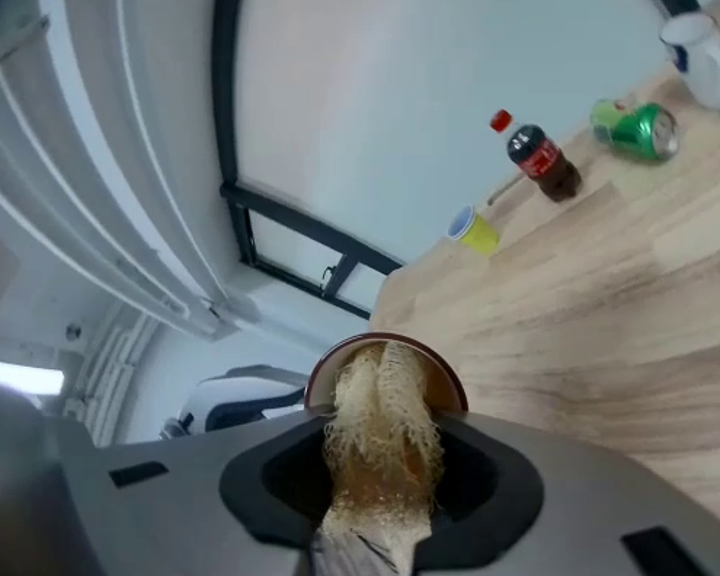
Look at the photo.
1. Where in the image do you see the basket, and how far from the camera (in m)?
Basket not found.
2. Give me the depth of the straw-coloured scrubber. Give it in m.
0.067 metres.
